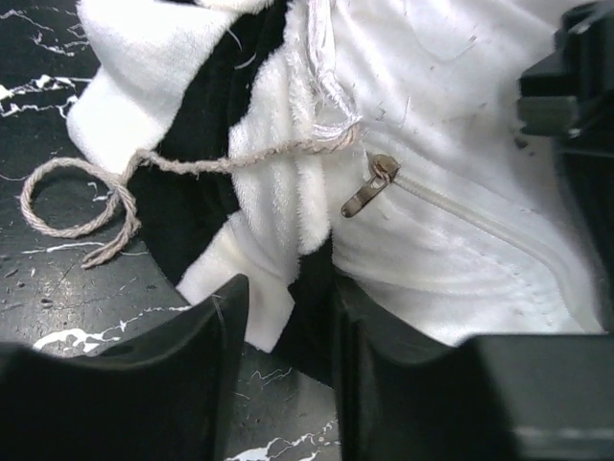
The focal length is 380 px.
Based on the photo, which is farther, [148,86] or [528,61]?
[148,86]

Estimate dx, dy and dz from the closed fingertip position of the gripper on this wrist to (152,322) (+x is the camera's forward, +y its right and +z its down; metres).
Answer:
(0.036, -0.069, 0.027)

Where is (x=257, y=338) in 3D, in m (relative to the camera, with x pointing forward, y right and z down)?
(0.185, -0.025, 0.051)

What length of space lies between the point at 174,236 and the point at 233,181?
0.056 metres

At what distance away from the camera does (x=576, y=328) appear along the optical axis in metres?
0.112

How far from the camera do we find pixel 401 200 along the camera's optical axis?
109mm

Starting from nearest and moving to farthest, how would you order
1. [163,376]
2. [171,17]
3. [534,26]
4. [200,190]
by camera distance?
[163,376] < [534,26] < [171,17] < [200,190]

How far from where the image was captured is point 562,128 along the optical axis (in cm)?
6.0

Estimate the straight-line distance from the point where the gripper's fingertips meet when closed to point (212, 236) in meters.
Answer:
0.043

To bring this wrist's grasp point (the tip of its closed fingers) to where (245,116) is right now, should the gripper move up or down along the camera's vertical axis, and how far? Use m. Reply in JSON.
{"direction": "up", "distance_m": 0.057}

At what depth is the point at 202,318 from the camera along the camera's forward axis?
0.309ft

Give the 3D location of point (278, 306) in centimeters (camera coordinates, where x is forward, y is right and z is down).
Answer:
(16.7, -1.3, 3.2)

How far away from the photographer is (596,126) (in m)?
0.061

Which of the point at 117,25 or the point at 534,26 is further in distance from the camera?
the point at 117,25

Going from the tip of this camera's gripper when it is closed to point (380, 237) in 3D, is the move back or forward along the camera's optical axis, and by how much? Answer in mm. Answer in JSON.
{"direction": "back", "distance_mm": 33}

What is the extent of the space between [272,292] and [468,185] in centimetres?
9.5

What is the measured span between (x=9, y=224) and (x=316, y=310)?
0.497 feet

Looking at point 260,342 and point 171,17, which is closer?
point 171,17

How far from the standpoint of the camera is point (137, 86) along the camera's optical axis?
155 millimetres

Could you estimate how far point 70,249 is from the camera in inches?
7.14

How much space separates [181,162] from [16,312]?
104 mm

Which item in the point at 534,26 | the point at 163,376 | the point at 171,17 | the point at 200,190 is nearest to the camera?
the point at 163,376

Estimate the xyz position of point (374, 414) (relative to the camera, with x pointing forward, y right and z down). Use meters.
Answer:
(0.079, 0.014, 0.038)

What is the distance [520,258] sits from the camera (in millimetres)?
105

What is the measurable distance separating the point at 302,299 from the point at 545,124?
9.8 cm

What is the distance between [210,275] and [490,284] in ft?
0.395

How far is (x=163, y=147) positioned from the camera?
0.545ft
